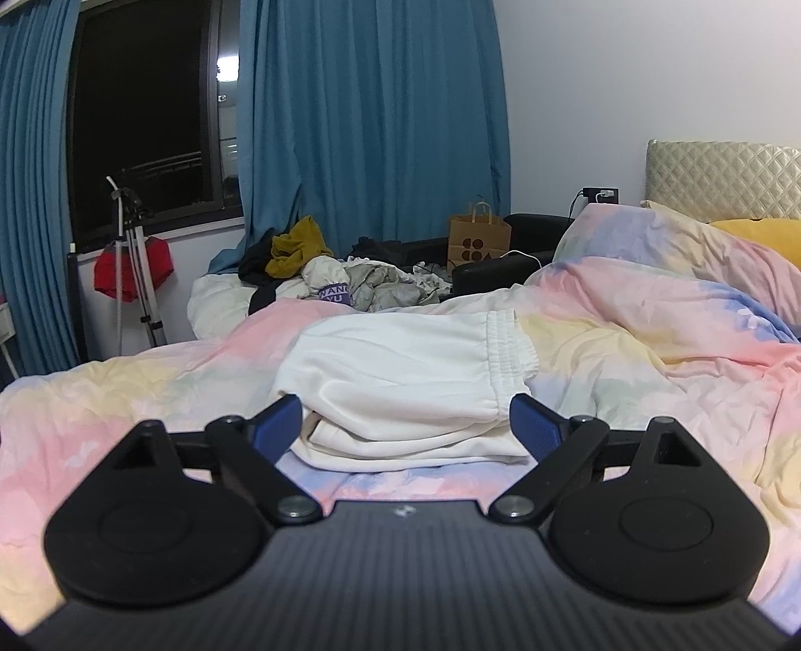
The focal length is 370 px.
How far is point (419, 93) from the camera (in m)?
1.753
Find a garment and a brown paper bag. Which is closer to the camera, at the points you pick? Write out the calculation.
Garment: at (393, 389), depth ~ 43.3 cm
Brown paper bag: at (476, 236), depth ~ 178.5 cm
Compare the depths: 43.3 < 178.5
Answer: garment
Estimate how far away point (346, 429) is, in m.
0.428
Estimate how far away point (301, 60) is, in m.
1.474
